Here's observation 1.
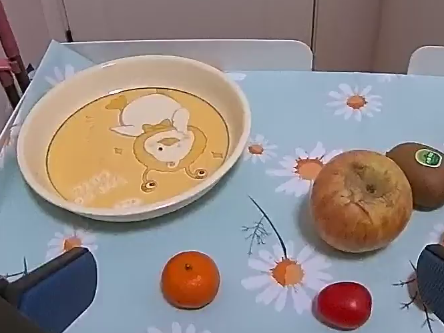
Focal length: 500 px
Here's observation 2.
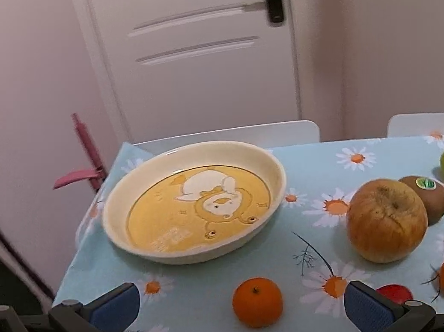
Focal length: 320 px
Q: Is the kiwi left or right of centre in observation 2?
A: Right
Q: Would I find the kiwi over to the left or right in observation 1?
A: Right
